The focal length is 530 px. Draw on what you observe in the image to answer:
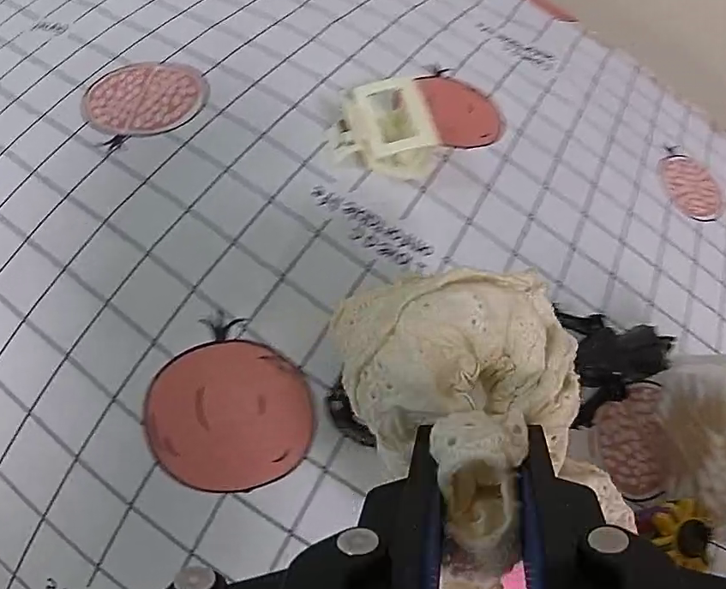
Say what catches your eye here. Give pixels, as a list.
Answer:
- cream lace scrunchie (467, 352)

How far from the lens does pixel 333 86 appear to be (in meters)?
0.290

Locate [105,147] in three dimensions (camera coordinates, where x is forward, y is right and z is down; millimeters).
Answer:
(242, -136, -74)

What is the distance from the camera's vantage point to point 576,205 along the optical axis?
291 millimetres

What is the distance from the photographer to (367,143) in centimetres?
24.8

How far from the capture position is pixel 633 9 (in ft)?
1.279

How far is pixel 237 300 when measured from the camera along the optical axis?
22.2cm

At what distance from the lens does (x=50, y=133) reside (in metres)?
0.239

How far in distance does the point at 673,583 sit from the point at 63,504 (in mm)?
201

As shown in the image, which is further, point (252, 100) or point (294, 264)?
point (252, 100)

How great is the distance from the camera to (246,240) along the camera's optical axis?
236mm

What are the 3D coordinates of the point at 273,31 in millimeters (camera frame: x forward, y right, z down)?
(304, -63, -166)

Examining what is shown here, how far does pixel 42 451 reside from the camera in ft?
0.578

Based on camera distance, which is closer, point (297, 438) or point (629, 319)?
point (297, 438)

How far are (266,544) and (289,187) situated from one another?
161 millimetres

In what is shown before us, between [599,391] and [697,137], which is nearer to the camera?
[599,391]

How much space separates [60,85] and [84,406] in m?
0.187

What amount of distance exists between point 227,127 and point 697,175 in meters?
0.337
